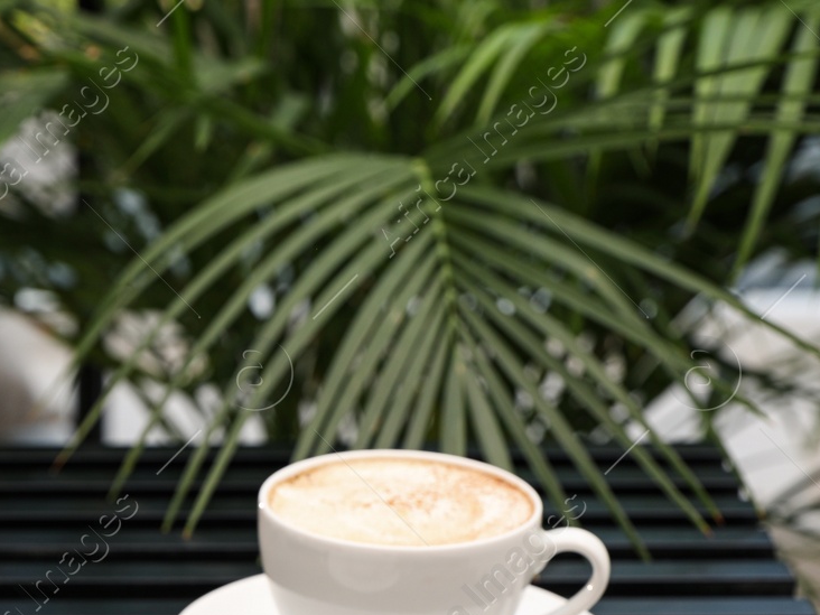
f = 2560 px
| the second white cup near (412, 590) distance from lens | 82.3 centimetres. |
